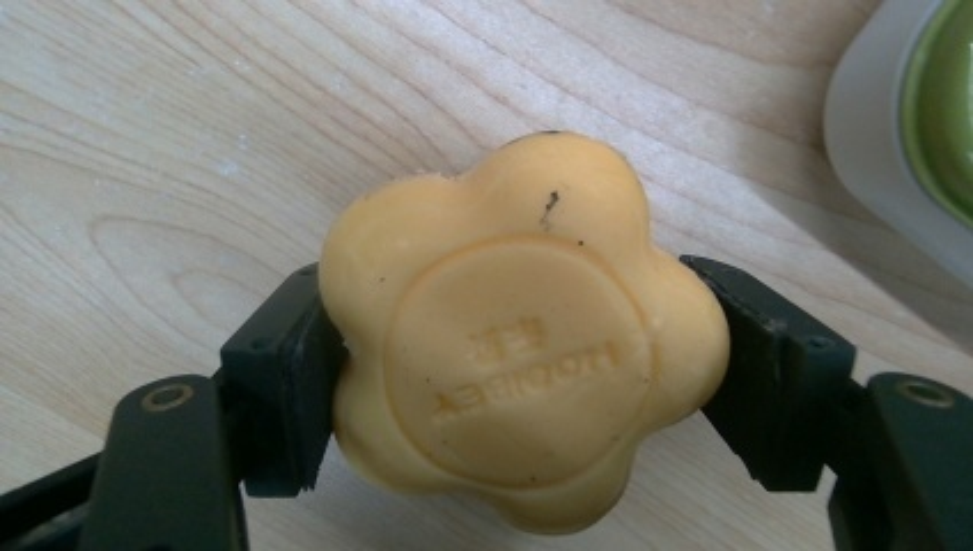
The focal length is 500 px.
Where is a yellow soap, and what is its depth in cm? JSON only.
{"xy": [531, 329], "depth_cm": 6.2}
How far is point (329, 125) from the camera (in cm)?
10.9
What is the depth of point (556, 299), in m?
0.06
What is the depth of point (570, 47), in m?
0.11
